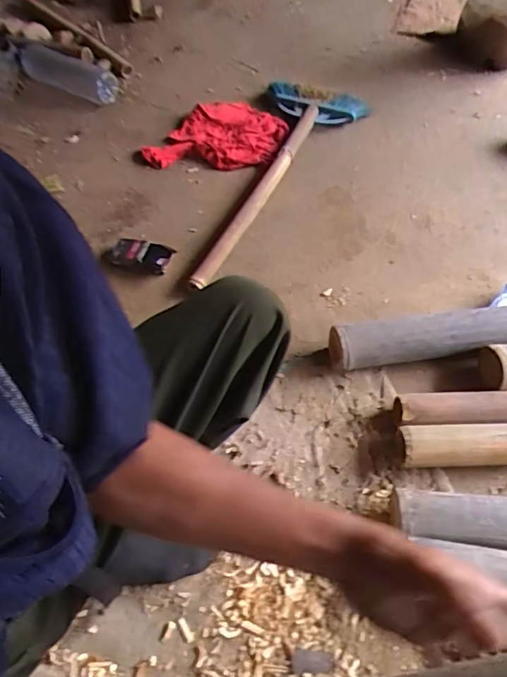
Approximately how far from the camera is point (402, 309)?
938 millimetres

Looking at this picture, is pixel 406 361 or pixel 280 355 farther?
pixel 406 361

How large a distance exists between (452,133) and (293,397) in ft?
2.82

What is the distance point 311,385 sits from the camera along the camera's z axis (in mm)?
829

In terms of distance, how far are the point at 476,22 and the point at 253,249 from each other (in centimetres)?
92.9

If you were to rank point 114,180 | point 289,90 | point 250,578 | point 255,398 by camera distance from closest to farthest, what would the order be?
point 255,398 → point 250,578 → point 114,180 → point 289,90

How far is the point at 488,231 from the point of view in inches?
41.41

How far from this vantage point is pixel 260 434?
2.542 ft

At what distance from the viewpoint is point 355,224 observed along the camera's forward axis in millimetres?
1037

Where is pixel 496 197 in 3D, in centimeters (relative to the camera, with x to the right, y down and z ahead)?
(55.4, -32.1, 112.7)

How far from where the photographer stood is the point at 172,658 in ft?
2.01

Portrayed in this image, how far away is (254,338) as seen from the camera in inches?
19.49

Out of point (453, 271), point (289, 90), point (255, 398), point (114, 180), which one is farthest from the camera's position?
point (289, 90)

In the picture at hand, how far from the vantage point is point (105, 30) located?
1.44 metres

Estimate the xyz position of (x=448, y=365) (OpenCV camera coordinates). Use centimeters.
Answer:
(33.8, 4.7, 85.9)

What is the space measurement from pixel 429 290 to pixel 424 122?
54.2 cm

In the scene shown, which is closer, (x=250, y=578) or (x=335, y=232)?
(x=250, y=578)

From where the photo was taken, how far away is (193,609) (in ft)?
2.09

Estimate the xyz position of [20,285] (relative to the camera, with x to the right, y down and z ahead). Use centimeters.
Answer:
(-11.4, -2.6, 24.1)

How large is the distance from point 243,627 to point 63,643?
0.22 m

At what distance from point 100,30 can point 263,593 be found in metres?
1.52

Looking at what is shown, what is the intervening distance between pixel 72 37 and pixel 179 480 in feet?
4.47

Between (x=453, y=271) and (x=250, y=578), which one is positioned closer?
(x=250, y=578)
